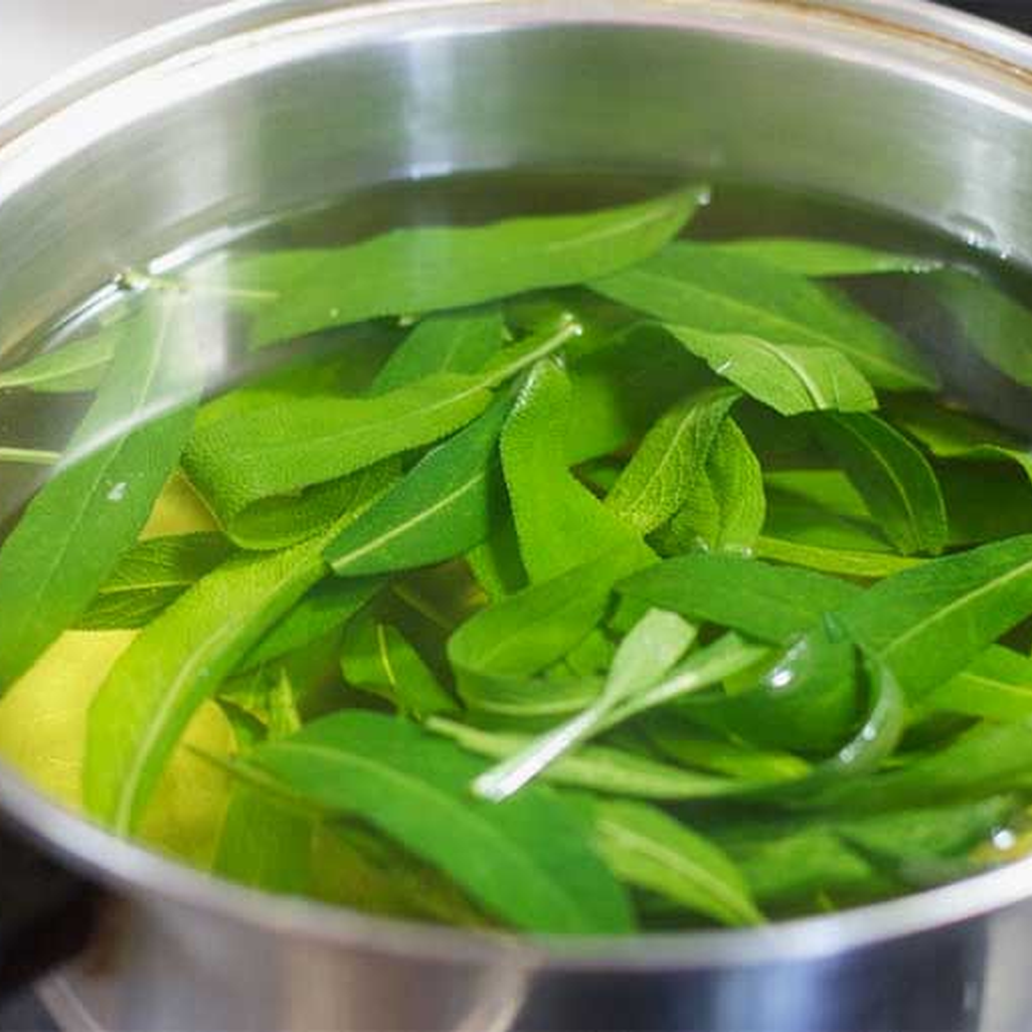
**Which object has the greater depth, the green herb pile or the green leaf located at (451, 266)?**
the green leaf

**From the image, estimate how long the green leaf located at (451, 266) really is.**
about 6.8cm

